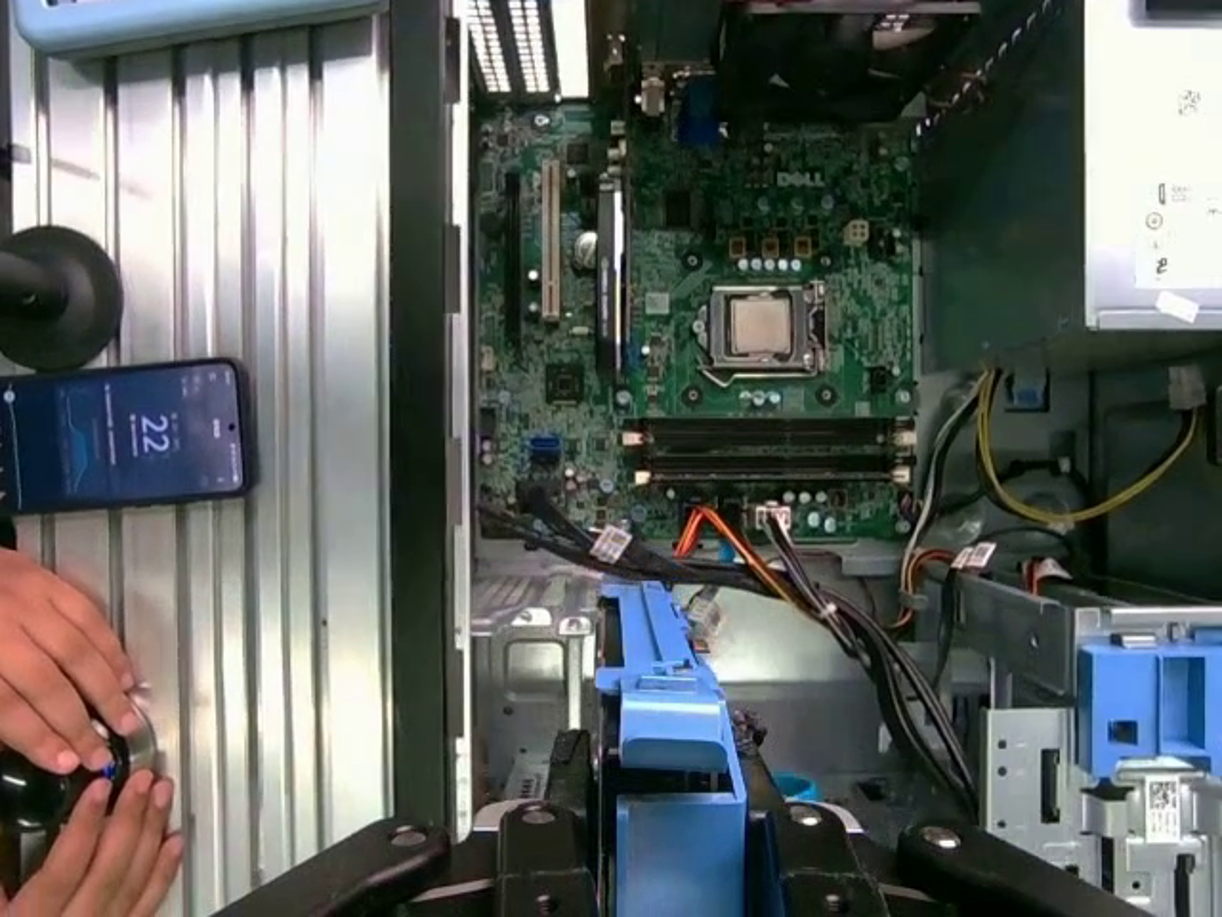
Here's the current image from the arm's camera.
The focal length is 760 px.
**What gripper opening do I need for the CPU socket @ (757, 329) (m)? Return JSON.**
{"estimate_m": 0.063}

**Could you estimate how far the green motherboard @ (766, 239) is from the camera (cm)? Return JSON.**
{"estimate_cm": 41.5}

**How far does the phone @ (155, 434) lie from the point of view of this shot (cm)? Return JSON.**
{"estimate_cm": 42.3}

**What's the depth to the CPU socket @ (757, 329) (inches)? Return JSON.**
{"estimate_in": 16.4}

